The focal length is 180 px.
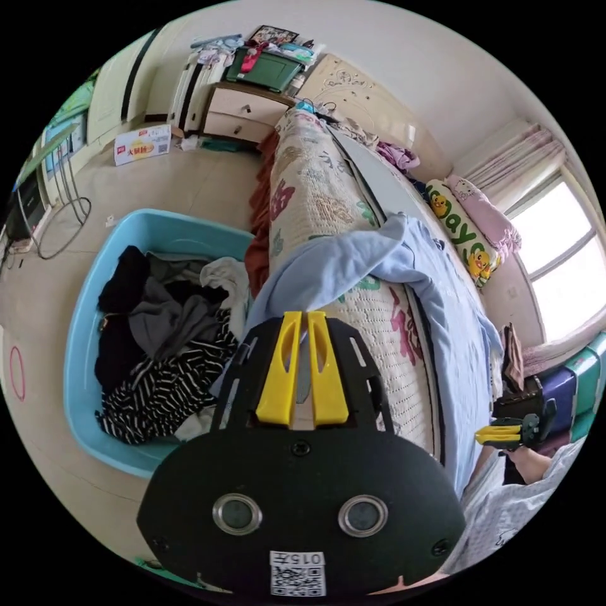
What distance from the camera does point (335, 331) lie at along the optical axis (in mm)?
101

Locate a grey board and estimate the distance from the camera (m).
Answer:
[379,183], 0.515 m

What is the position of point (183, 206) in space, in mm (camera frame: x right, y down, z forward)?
(-655, -545, 709)

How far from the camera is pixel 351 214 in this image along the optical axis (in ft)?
1.088

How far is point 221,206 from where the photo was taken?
815mm

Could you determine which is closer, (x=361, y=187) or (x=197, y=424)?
(x=197, y=424)

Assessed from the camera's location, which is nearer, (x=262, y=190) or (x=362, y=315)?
(x=362, y=315)

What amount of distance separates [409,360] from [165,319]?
0.494 m

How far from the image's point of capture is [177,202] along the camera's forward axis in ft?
2.287

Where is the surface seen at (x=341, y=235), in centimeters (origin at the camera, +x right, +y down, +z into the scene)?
(5.0, -10.4, 23.6)

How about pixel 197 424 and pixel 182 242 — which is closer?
pixel 197 424

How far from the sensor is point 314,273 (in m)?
0.218

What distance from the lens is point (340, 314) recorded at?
0.215 metres

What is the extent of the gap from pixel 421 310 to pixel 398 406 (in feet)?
0.598

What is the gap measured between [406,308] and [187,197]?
1136 mm

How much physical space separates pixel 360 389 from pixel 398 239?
0.272 meters

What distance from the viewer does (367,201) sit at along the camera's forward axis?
0.413m

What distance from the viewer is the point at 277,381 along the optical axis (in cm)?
7.4
